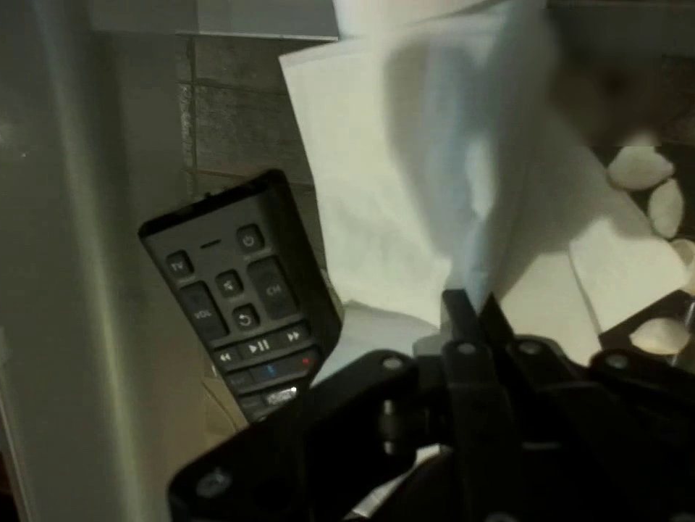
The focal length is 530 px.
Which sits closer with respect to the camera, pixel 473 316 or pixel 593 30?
pixel 473 316

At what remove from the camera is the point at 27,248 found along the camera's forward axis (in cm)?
23.3

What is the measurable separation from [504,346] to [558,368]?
1.4cm

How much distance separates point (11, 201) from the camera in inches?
8.85

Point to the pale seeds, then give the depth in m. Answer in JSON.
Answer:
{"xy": [667, 209], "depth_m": 0.187}

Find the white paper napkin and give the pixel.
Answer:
(372, 188)

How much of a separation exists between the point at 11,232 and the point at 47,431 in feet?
0.342

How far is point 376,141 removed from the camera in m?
0.168

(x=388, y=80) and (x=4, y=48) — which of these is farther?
(x=4, y=48)

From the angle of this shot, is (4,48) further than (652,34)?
Yes

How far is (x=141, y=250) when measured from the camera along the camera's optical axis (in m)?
0.239

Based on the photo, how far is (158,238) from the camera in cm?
17.6

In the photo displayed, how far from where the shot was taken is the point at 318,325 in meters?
0.183

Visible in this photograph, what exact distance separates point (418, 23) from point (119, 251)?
160 millimetres

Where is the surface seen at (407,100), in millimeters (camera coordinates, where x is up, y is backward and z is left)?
(49, -161, -18)

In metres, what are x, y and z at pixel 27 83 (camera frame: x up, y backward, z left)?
(0.067, -0.207, 0.120)

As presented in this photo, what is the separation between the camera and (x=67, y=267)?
238 millimetres

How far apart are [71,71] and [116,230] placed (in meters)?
0.064

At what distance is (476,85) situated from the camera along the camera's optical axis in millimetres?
152
